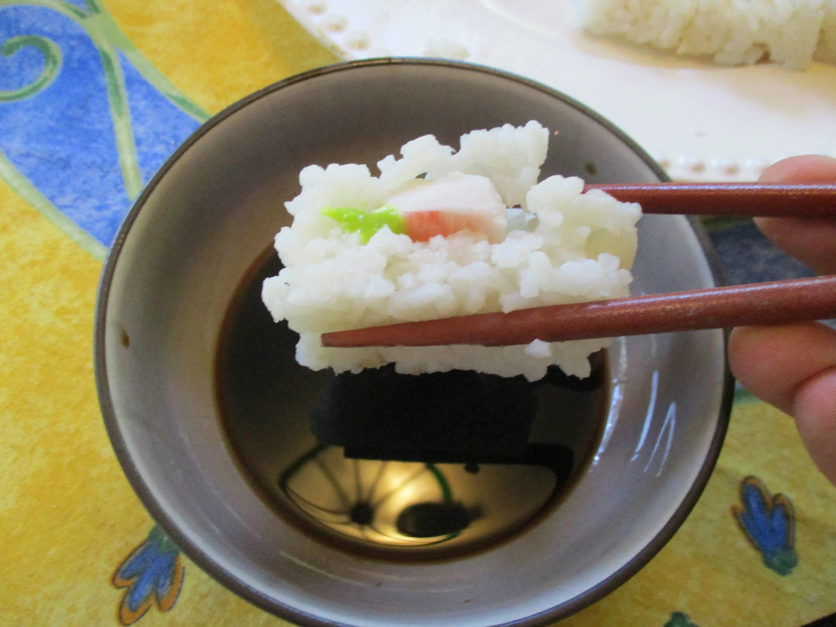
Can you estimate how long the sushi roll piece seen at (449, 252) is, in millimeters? 50 millimeters
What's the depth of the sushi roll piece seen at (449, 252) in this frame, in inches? 4 inches
